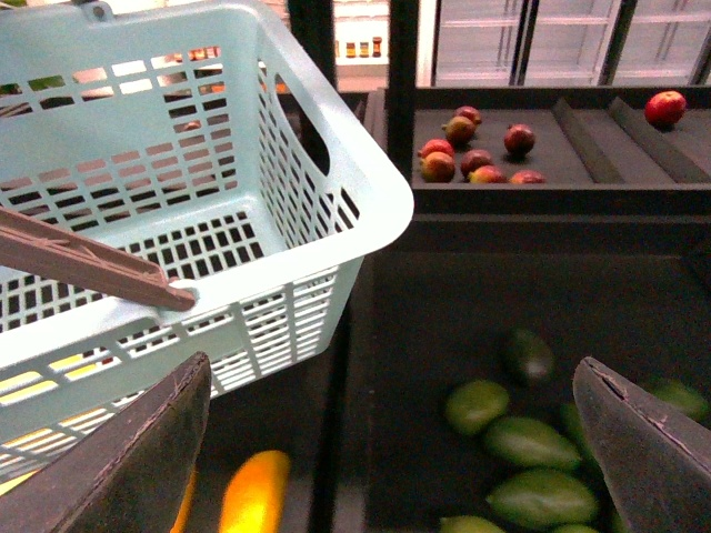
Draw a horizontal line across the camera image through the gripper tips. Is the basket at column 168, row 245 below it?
no

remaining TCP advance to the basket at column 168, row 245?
31.6 cm

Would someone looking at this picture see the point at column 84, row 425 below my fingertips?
yes

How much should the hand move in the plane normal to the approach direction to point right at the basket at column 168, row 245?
19.6 cm to the left, then 12.8 cm down

